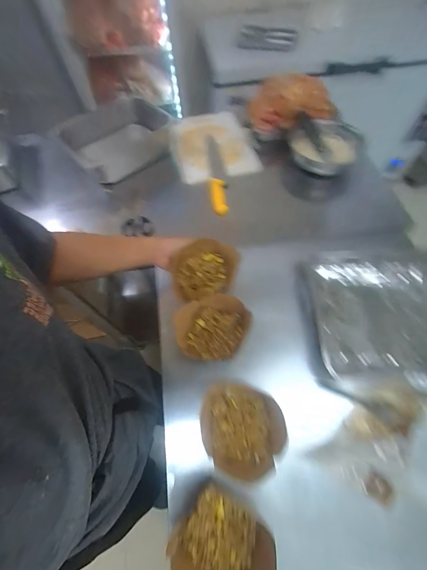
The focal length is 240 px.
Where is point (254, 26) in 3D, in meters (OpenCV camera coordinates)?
(0.121, -0.756, 0.712)

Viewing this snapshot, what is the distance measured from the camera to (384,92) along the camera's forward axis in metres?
0.925

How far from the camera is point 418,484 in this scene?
394 millimetres

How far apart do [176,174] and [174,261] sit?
31.4 cm

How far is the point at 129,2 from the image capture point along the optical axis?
740 millimetres

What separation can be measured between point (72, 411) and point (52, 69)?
4.013 feet

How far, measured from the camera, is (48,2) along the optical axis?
78.8cm

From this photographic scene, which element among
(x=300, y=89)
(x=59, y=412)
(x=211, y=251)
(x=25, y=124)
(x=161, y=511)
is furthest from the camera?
(x=25, y=124)

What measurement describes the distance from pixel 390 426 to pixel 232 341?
29.6 cm

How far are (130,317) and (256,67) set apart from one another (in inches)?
41.52

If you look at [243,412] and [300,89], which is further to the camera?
[300,89]

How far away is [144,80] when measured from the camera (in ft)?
3.111

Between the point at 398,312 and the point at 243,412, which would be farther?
the point at 398,312

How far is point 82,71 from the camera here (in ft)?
2.959

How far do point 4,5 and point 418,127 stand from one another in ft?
5.631

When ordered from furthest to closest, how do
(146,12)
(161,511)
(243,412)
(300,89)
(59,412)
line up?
1. (161,511)
2. (146,12)
3. (300,89)
4. (243,412)
5. (59,412)

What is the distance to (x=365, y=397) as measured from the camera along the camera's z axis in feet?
1.415

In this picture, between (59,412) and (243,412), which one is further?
(243,412)

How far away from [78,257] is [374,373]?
0.557 meters

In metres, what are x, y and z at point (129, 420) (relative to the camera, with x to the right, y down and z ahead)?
(-0.121, 0.197, 0.353)

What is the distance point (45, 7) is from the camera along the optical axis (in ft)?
2.613

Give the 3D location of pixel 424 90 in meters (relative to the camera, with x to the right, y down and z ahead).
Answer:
(0.818, -0.752, 0.942)

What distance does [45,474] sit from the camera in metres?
0.207
